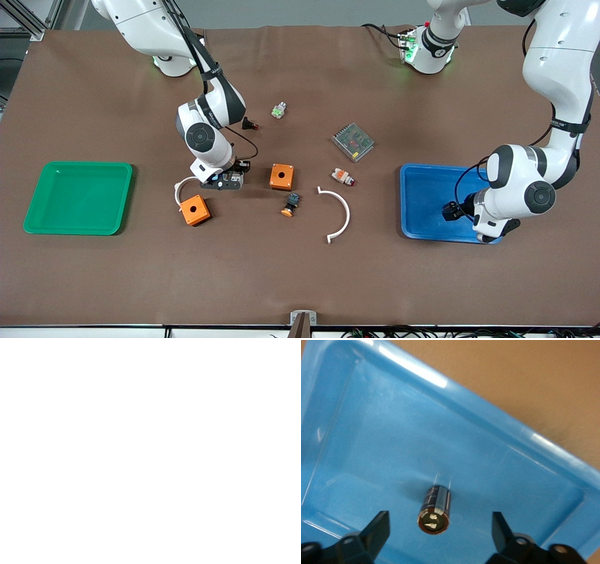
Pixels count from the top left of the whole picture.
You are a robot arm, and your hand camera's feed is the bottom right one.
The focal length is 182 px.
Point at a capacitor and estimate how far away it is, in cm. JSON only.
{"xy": [435, 509], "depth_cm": 16.7}
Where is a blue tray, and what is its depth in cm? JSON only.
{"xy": [385, 433], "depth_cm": 19.4}
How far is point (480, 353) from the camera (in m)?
0.17
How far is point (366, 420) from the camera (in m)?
0.19
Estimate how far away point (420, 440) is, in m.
0.20
